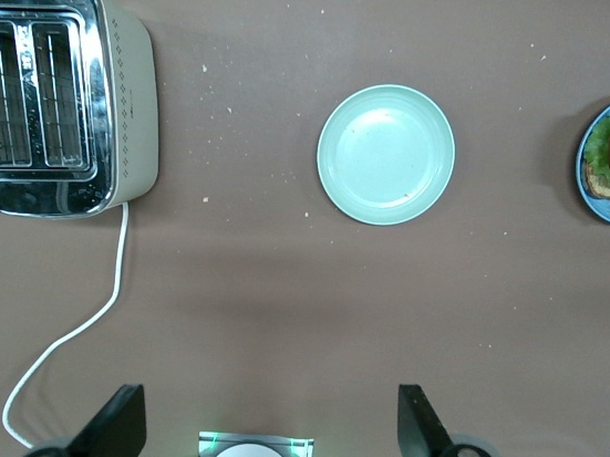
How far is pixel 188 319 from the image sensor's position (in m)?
0.67

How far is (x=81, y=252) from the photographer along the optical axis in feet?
2.10

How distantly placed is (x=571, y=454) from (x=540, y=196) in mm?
477

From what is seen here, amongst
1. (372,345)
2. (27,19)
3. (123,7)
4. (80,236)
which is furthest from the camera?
(372,345)

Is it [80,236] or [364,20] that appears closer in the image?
[364,20]

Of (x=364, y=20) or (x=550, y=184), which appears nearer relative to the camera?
(x=364, y=20)

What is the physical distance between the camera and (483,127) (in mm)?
631

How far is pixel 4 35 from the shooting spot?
0.42 metres

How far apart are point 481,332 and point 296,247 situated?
336 mm

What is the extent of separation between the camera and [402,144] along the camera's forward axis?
624mm

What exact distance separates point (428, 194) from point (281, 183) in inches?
8.55

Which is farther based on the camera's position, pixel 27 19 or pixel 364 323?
pixel 364 323

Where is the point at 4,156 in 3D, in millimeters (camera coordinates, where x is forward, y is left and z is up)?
(434, 308, 74)

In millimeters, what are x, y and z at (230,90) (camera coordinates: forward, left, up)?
(602, 104, 194)

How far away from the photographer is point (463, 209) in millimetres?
656

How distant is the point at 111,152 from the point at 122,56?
0.11 meters

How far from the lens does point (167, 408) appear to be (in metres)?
0.70

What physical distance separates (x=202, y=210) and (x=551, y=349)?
0.61 m

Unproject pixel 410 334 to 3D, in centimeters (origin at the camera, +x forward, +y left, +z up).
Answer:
(69.5, -17.0, -17.2)

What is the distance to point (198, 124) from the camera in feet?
2.00

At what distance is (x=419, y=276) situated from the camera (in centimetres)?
67.5

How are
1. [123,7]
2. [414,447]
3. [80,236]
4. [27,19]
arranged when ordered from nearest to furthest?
[414,447]
[27,19]
[123,7]
[80,236]

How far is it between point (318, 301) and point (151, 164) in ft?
1.05
